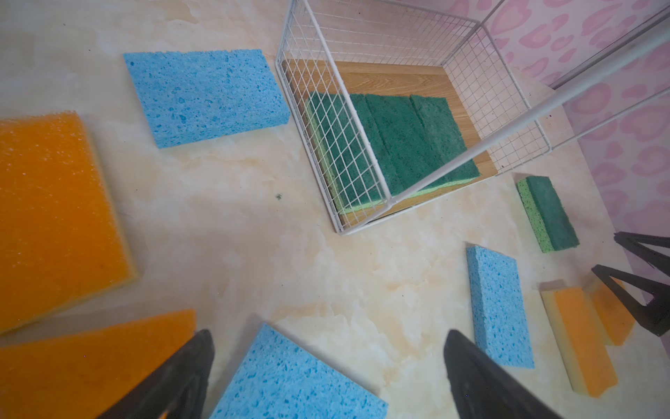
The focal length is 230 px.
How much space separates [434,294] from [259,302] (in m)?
0.19

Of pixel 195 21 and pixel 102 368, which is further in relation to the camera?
pixel 195 21

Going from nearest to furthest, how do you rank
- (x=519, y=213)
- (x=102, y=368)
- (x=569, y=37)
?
(x=102, y=368), (x=519, y=213), (x=569, y=37)

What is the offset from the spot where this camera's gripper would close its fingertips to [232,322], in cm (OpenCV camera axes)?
(-6.9, 2.8, 8.2)

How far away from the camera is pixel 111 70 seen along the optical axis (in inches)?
7.72

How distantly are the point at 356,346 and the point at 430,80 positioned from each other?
367 mm

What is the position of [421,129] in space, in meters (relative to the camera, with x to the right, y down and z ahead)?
(0.115, -0.091, 0.285)

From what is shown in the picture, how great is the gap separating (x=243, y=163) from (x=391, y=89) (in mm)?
225

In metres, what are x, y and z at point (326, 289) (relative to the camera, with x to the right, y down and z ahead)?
(-0.001, 0.067, 0.211)

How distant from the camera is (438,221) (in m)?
0.29

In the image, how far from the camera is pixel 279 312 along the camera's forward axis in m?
0.19

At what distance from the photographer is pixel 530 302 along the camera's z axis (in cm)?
31.8

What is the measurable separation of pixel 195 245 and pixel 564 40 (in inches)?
33.26

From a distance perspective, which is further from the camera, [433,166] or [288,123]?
[433,166]

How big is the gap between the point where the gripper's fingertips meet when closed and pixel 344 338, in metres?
0.12

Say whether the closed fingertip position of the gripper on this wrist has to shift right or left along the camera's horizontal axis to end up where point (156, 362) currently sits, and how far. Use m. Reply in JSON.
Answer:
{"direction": "left", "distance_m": 0.099}

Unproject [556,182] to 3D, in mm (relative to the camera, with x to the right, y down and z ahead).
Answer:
(454, -49, 461)

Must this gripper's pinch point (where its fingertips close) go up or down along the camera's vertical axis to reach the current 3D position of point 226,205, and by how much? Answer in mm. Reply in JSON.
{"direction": "up", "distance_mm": 54}

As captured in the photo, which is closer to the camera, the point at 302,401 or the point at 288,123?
the point at 302,401

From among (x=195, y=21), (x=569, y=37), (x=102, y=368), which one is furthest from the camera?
(x=569, y=37)

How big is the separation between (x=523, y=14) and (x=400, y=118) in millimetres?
489

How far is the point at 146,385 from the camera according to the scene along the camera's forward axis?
0.07 meters

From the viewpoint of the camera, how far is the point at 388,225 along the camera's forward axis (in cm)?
26.2

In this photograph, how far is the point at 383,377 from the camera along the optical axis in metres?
0.21

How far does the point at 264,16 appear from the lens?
0.938 feet

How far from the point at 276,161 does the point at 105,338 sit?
6.59 inches

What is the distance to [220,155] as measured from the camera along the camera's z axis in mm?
211
